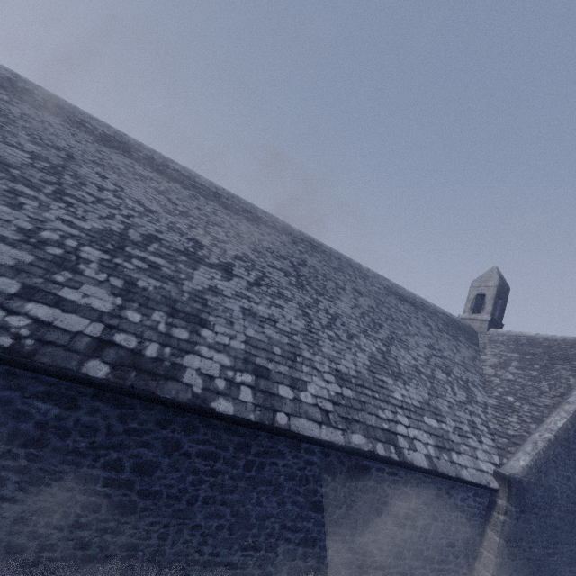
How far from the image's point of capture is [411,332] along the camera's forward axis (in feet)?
37.5

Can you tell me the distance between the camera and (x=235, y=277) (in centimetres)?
780

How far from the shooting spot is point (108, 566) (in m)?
4.25

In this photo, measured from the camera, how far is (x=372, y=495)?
620 cm

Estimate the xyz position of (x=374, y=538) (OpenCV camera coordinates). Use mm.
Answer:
(1869, 5395, 6199)

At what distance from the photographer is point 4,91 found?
28.0ft

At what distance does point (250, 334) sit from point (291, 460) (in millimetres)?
2628

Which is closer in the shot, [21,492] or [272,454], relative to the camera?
[21,492]

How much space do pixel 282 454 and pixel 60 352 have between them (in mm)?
4072

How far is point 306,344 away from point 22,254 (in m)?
5.94

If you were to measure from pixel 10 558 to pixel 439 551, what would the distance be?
8412mm

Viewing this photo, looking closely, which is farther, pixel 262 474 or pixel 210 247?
pixel 210 247

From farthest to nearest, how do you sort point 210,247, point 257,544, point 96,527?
point 210,247
point 257,544
point 96,527

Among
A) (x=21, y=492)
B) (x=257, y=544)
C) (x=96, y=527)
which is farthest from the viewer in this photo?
(x=257, y=544)

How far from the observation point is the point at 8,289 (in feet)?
14.4

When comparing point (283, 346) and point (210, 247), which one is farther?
point (210, 247)

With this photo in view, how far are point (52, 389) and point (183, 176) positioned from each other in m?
8.69

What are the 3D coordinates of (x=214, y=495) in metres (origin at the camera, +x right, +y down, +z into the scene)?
(-1.26, 3.57, 4.96)

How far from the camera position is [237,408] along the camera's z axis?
16.6ft

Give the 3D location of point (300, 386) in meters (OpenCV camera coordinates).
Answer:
(0.26, 2.13, 6.23)

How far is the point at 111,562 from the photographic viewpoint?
4289 mm

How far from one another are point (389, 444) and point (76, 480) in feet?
19.2

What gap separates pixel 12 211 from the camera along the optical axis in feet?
18.1
